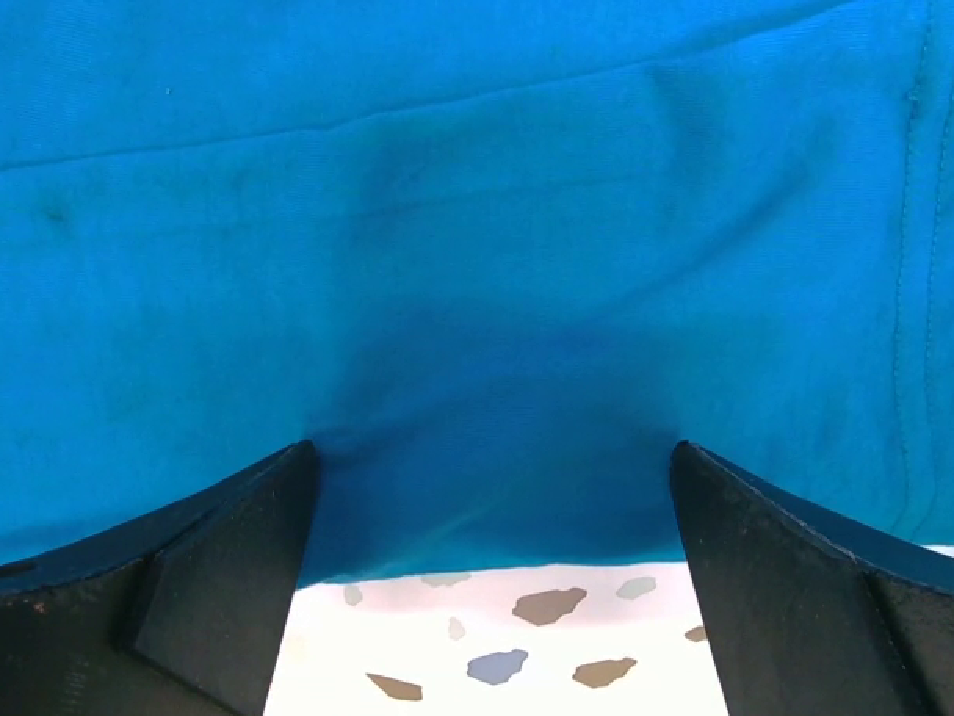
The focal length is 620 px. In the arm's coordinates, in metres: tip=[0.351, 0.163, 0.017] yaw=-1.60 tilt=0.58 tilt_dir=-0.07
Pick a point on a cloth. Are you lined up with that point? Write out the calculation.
Cloth: at (494, 249)
Where the gripper would land: (492, 452)
Gap right in the image: about 0.001 m
Gap up in the image: about 0.049 m
Image right, in the arm's axes = (cos(yaw), sin(yaw)) = (cos(-1.60), sin(-1.60)) = (-0.029, -1.000)
Image up, in the arm's axes = (-sin(yaw), cos(yaw)) = (1.000, -0.029)
Move = gap right * image right + gap up * image up = 0.001 * (-0.029, -1.000) + 0.049 * (1.000, -0.029) = (0.049, -0.002) m
New position = tip + move = (0.351, 0.163) + (0.049, -0.002) = (0.400, 0.161) m
Length of the move = sqrt(0.049^2 + (-0.002)^2) = 0.049 m
Lined up (within 0.02 m)? 0.049 >= 0.02, so no
